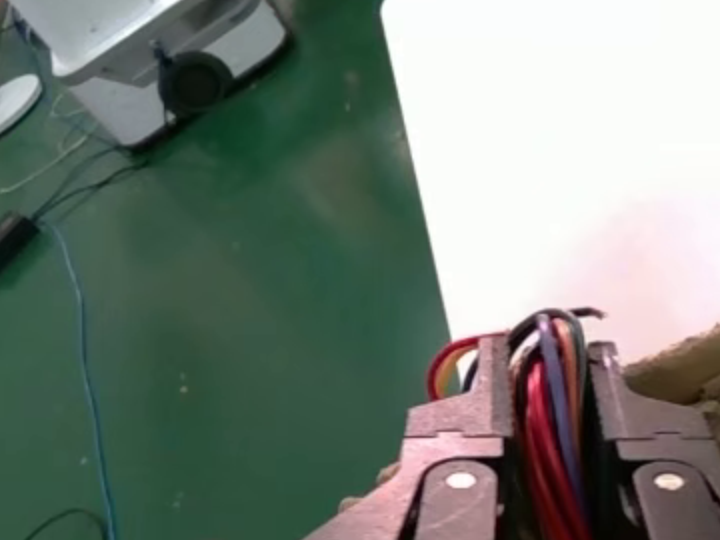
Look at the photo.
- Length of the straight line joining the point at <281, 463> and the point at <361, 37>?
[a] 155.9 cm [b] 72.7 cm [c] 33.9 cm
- a
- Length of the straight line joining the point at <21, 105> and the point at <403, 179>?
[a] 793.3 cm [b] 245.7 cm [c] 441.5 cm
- b
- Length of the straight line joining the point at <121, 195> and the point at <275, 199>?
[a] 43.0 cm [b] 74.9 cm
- b
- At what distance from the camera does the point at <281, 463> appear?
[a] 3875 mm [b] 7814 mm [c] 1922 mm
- c
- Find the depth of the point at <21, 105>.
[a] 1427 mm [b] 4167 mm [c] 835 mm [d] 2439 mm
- b
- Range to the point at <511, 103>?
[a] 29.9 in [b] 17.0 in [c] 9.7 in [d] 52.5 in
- a
